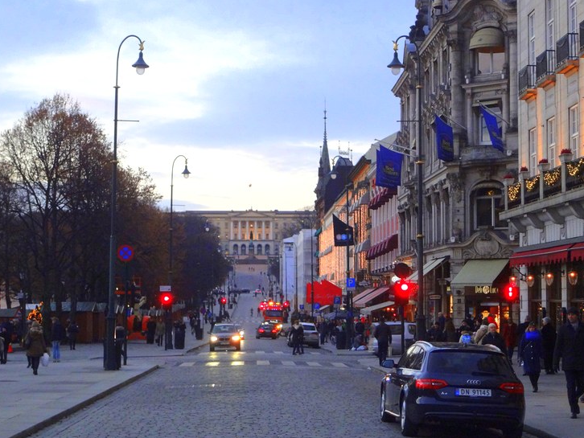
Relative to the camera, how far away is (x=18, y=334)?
59.5 m

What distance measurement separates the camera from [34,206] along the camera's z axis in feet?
202

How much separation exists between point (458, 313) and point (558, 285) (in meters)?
16.2

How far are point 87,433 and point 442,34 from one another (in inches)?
1625

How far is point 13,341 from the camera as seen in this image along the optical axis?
205ft

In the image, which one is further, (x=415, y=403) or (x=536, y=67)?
(x=536, y=67)

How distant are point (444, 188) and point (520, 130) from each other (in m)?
14.6

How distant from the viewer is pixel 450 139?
1849 inches

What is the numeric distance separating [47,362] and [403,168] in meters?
36.1

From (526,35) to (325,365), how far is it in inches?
553

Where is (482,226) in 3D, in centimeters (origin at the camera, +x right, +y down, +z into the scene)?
(905, 34, 5266)

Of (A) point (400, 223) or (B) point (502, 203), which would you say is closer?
(B) point (502, 203)

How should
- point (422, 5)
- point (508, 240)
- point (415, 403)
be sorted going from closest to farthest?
point (415, 403) < point (508, 240) < point (422, 5)

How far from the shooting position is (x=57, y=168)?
5936 centimetres

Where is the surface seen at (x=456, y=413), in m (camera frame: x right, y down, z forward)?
(2.33, 2.76, 15.69)

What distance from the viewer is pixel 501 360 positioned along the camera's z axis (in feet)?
53.9

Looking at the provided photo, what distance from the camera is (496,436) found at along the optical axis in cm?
1708

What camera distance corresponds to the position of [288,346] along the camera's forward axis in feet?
211

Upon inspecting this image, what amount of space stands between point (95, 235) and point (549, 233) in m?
32.0

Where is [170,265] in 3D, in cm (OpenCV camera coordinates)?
(-680, 260, 6163)

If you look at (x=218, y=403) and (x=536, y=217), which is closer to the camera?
(x=218, y=403)

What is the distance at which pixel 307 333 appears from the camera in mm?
62849

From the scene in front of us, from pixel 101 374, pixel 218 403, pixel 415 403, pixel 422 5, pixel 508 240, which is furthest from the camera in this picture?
pixel 422 5
